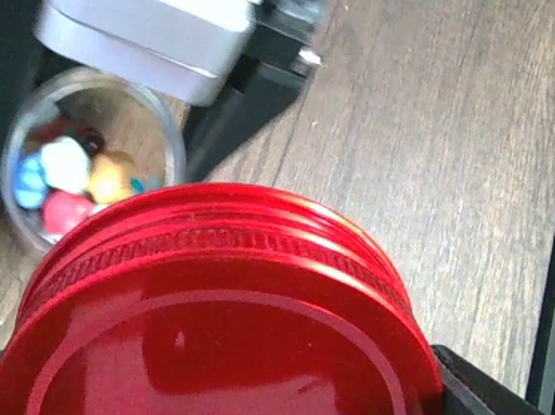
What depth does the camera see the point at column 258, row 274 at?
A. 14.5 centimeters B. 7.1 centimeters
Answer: B
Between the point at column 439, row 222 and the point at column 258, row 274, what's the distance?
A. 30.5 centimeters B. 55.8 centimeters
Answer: A
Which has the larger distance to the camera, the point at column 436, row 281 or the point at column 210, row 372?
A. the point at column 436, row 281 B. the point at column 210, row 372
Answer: A
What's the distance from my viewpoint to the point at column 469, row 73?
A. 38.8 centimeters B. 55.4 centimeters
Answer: A
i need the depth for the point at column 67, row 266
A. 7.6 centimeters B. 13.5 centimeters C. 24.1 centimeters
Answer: A
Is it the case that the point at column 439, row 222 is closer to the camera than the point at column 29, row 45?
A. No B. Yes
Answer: A
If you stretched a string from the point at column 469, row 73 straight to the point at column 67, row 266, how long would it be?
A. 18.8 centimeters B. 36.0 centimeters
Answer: B
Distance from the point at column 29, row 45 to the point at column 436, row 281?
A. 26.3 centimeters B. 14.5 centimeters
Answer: A
